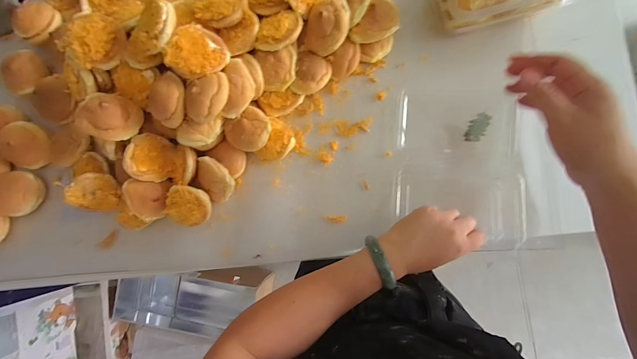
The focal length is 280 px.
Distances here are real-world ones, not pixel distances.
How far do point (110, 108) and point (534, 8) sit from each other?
645 mm

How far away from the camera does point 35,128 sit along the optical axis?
20.66 inches

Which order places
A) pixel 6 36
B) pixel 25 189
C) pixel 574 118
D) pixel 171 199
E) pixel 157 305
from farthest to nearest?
pixel 157 305 > pixel 6 36 > pixel 25 189 > pixel 171 199 > pixel 574 118

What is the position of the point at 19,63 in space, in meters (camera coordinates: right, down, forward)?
(-0.562, -0.218, 0.528)

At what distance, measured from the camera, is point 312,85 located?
1.494 ft

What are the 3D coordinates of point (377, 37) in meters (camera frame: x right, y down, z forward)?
(0.089, -0.216, 0.428)

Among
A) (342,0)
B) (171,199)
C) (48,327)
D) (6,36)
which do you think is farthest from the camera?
(48,327)

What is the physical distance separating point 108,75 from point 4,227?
382mm

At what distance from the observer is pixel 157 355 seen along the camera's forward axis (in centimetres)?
128.6

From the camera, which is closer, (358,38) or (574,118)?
(574,118)

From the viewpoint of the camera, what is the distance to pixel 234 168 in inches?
18.79

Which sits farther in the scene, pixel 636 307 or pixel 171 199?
pixel 171 199

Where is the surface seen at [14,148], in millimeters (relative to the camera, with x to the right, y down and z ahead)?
(-566, -58, 523)

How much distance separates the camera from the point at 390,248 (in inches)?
14.10

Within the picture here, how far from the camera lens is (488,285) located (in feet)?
4.145

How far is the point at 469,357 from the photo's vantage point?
244 millimetres

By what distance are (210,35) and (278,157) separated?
8.09 inches

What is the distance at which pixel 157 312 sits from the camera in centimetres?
152.5

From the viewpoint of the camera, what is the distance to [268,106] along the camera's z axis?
470 mm

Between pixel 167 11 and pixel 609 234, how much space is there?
0.565 metres

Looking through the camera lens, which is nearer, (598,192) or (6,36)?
(598,192)

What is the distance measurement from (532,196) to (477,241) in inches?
6.25

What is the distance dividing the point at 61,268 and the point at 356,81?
641 millimetres
